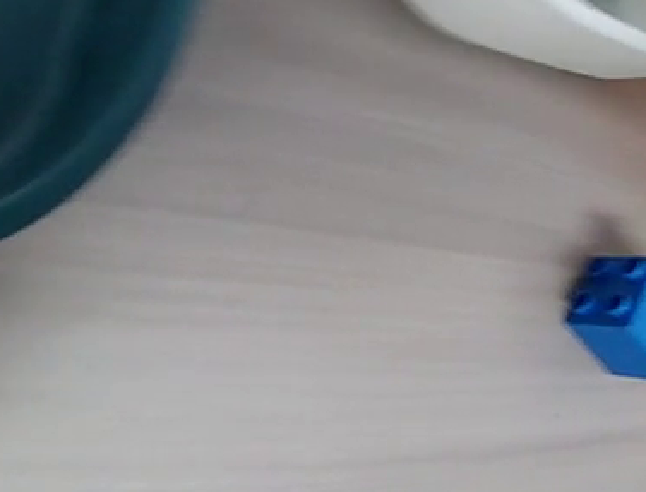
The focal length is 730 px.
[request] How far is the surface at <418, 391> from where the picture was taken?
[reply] The camera is 0.226 meters from the surface at <418, 391>.
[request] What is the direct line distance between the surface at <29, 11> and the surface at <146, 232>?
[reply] roughly 0.066 meters
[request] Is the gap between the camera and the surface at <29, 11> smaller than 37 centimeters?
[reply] yes
